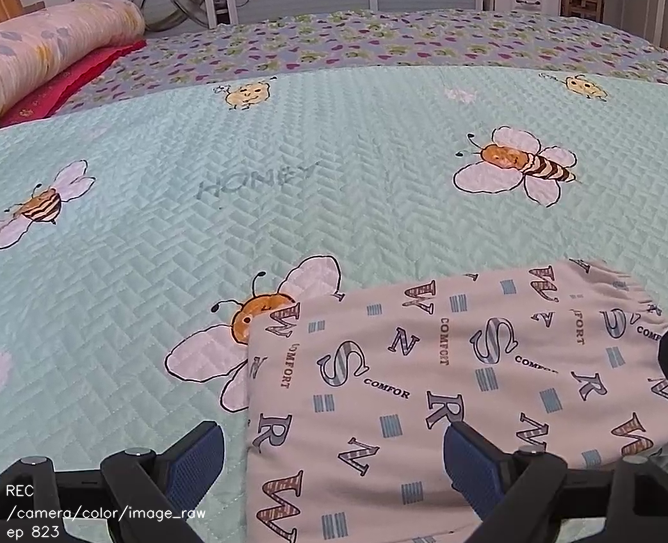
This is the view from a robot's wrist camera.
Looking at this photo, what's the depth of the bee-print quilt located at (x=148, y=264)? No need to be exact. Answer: approx. 393 mm
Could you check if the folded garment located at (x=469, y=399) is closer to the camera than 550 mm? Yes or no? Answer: yes
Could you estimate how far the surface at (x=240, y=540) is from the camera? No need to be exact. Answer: approx. 206 mm
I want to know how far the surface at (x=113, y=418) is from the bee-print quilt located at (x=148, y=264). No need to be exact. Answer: approx. 159 mm
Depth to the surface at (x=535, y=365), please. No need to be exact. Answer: approx. 242 mm
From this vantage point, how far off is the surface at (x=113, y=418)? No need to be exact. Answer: approx. 271 mm
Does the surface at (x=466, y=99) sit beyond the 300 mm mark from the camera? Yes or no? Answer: yes
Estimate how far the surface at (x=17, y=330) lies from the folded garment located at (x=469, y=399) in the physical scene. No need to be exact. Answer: approx. 357 mm
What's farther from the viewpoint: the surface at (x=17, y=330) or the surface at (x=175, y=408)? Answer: the surface at (x=17, y=330)
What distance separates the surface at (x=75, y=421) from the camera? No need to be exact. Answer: approx. 269 mm
